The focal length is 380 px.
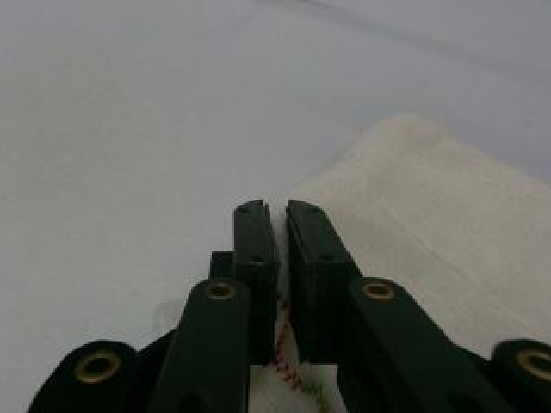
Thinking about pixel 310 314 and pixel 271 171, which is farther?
pixel 271 171

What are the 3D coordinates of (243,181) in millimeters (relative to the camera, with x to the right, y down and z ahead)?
(-14, -11, 165)

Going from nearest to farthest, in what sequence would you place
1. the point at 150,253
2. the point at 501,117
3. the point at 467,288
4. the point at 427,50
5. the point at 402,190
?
the point at 467,288 < the point at 402,190 < the point at 150,253 < the point at 501,117 < the point at 427,50

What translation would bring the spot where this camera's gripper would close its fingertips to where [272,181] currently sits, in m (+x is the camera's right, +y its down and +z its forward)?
(0.000, -0.017, 0.052)

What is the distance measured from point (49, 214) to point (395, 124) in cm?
15.6

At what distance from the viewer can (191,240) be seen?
0.153m

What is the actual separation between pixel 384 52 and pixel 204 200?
123 mm

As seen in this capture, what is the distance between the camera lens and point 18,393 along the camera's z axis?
0.126 m

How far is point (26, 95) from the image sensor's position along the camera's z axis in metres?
0.204

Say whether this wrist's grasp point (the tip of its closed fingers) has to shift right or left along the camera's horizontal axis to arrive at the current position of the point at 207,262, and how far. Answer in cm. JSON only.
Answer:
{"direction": "left", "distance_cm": 2.6}

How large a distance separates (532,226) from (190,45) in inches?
7.39

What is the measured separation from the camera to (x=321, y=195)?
127 millimetres

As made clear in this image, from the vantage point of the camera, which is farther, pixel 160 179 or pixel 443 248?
pixel 160 179

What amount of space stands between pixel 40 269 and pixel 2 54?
6.50 inches

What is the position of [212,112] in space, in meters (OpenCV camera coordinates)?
(-0.032, -0.047, 0.187)

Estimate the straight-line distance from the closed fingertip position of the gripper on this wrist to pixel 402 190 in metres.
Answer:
0.048

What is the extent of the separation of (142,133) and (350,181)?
0.110 m

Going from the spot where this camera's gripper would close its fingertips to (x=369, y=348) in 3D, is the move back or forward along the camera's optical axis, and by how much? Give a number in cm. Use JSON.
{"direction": "back", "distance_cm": 5.2}

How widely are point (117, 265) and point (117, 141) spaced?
0.067m

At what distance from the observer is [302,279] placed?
8.0cm

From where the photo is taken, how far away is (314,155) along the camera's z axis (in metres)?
0.170

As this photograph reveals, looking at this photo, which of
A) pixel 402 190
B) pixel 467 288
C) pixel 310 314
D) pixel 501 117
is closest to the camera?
pixel 310 314

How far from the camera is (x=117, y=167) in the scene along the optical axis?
0.570ft

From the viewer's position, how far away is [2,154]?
7.22 inches

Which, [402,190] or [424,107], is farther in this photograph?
[424,107]

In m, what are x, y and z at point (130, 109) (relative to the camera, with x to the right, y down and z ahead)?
(-0.077, -0.052, 0.192)

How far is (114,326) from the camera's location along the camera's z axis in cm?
13.7
